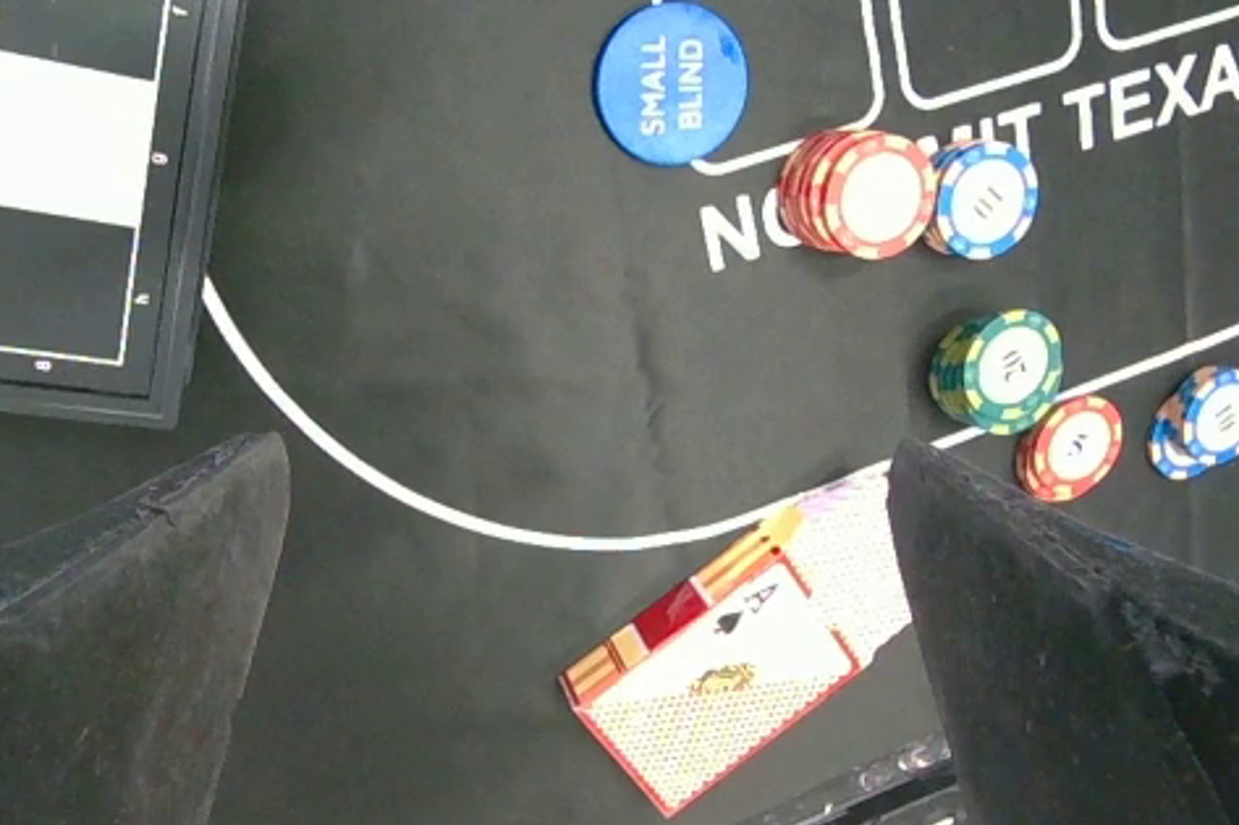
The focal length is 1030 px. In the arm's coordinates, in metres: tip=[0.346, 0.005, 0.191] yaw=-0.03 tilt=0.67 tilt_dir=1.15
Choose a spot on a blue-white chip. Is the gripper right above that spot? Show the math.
Blue-white chip: pixel (674, 82)
Going straight down, the gripper lands at: (425, 255)
Error right in the image ≈ 0.076 m
Error up in the image ≈ 0.051 m
Image right, in the arm's axes = (cos(yaw), sin(yaw)) = (cos(-0.03), sin(-0.03)) = (1.000, -0.030)
Image up, in the arm's axes = (-sin(yaw), cos(yaw)) = (0.030, 1.000)
Move = error right × image right + error up × image up = 0.076 × (1.000, -0.030) + 0.051 × (0.030, 1.000) = (0.078, 0.049) m
Target = tip + move = (0.346, 0.005) + (0.078, 0.049) = (0.424, 0.054) m
Length of the move = √(0.078² + 0.049²) = 0.092 m
Lined up (within 0.02 m)? 0.092 ≥ 0.02, so no
